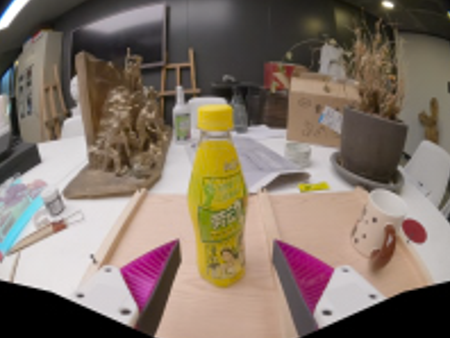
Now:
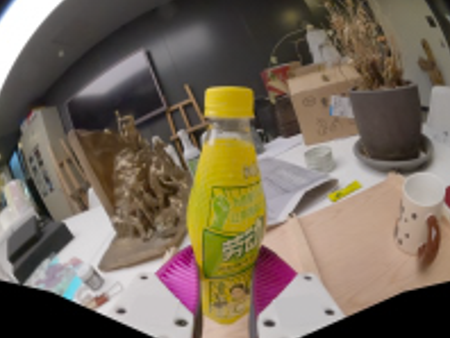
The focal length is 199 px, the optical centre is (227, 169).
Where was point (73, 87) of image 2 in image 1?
[86, 18]
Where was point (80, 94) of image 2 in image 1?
[89, 26]
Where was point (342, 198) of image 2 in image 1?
[310, 191]
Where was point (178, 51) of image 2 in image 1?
[196, 15]
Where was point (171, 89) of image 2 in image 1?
[176, 48]
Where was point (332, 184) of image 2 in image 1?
[304, 177]
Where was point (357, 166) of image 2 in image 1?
[330, 172]
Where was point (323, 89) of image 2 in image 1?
[321, 97]
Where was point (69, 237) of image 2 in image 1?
[37, 160]
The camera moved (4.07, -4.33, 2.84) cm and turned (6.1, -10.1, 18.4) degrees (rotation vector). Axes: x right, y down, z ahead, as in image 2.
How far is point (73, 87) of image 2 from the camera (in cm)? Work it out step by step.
Match in image 1: (86, 18)
Lens distortion: too large to triangulate
Depth by eye ≈ 211.8 cm
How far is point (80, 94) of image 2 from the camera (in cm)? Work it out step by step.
Match in image 1: (89, 26)
Lens distortion: too large to triangulate
Depth by eye ≈ 209.3 cm
